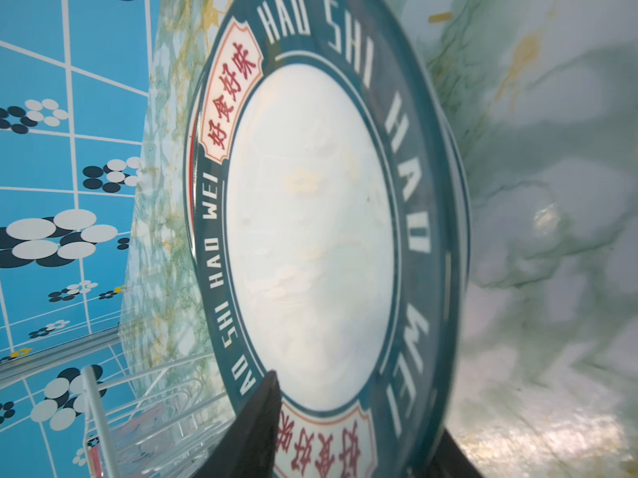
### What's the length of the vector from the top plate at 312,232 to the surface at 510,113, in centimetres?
They're about 9.6 cm apart.

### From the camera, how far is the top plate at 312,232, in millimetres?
The camera is 140 mm from the top plate at 312,232.

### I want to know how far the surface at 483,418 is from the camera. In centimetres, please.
Roughly 12.0 cm from the viewpoint.

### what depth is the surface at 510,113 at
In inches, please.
Depth: 3.7 in.

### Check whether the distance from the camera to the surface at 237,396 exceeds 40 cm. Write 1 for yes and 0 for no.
0

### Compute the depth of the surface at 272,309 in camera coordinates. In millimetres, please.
It's roughly 170 mm from the lens.

